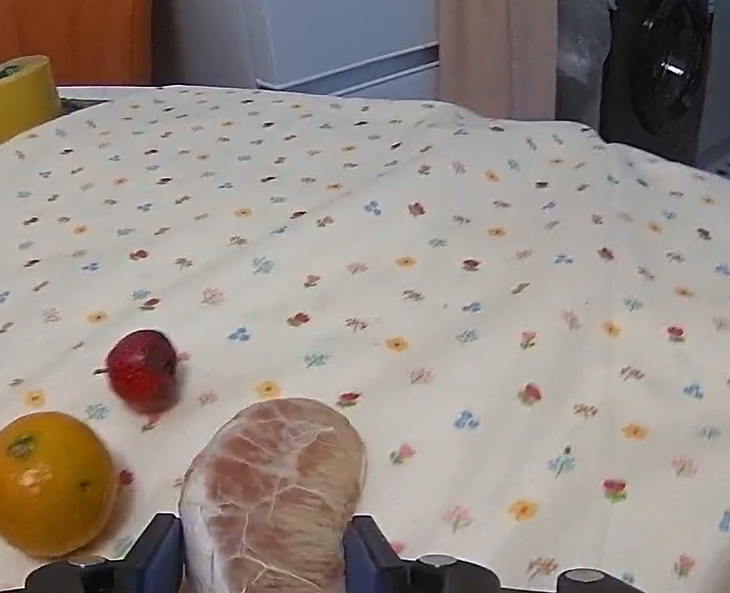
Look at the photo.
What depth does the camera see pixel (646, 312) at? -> 9.5 in.
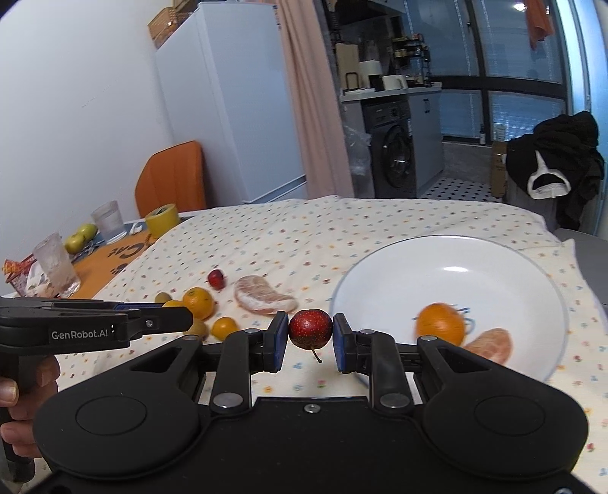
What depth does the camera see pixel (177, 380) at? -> 2.4 in.
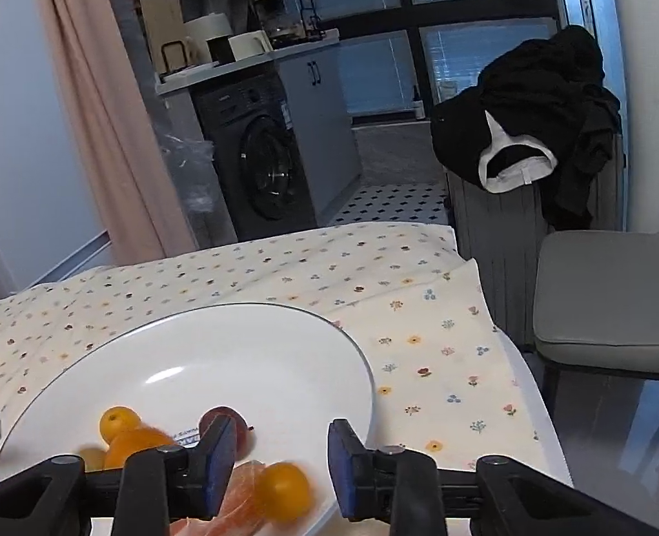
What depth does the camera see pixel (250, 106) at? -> 70.5 in.
